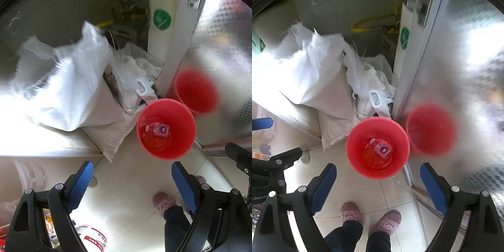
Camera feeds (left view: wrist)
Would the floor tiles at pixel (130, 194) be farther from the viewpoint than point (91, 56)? yes
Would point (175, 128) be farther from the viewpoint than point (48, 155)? yes
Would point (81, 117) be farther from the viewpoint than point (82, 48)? yes
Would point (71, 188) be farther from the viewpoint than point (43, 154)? no
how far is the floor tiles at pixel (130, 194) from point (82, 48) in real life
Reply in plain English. The floor tiles at pixel (130, 194) lies at a distance from point (82, 48) of about 0.658 m.
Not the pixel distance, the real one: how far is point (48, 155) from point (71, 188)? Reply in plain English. distance from point (48, 155) to point (71, 188) is roughly 0.146 m
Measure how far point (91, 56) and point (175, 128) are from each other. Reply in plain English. The 3D distance between point (91, 56) and point (175, 128) comes to 0.489 m.
